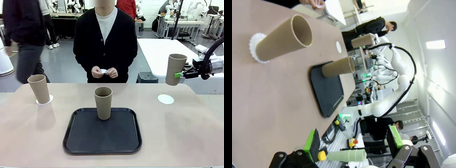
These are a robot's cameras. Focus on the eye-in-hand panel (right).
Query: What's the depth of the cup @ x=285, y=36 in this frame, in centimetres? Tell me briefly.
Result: The camera sees the cup @ x=285, y=36 at a depth of 24.6 cm.
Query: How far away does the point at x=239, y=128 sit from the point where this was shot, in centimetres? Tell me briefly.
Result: Relative to the camera, the point at x=239, y=128 sits at a depth of 21.4 cm.
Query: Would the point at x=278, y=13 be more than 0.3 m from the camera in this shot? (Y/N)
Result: Y.
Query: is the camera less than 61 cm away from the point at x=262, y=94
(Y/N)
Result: Y.
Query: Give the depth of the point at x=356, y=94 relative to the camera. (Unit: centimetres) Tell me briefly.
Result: The range from the camera to the point at x=356, y=94 is 295.3 cm.
